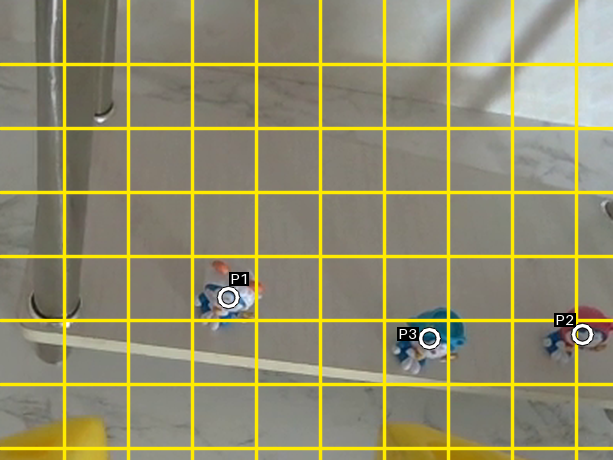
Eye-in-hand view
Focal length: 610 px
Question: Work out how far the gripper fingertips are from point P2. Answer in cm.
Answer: From the fingertips, the distance to point P2 comes to 39.0 centimeters.

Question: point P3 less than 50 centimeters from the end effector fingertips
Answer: Yes.

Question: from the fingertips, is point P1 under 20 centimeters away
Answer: No.

